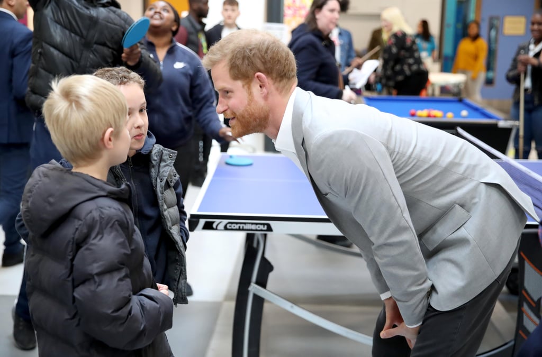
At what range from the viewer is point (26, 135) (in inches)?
139

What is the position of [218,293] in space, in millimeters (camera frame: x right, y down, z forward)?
(-315, 693, 3732)

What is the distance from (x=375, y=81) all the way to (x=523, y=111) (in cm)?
354

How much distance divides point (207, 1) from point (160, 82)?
9.88 ft

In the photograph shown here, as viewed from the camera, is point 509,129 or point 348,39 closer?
point 509,129

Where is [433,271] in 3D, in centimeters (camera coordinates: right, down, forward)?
(45, 26, 171)

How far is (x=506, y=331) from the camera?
3355mm

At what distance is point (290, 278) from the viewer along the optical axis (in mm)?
4008

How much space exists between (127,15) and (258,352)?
1666 mm

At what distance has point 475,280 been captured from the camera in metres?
1.67

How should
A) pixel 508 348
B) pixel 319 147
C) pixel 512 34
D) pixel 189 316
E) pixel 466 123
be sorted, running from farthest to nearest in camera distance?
pixel 512 34 > pixel 466 123 > pixel 189 316 > pixel 508 348 > pixel 319 147

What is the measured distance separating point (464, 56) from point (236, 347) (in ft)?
29.2

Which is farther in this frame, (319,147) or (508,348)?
(508,348)

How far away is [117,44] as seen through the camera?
9.15 feet

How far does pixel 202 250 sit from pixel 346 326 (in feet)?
4.65

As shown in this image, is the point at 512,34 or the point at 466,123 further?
the point at 512,34

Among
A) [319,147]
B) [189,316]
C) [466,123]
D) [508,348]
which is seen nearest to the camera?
[319,147]

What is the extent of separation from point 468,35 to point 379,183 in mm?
10418

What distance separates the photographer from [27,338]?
291 cm

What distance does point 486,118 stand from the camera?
16.7ft

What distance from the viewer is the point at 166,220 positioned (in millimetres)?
1934

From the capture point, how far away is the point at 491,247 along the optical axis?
1678mm

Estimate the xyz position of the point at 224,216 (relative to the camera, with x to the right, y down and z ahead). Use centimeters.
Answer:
(-19, 15, 248)
